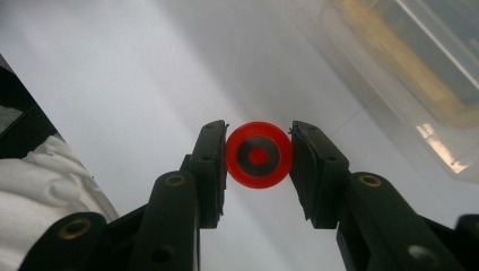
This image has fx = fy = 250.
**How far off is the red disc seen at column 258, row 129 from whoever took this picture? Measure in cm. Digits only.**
8.7

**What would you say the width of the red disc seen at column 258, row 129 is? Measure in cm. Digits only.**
2.4

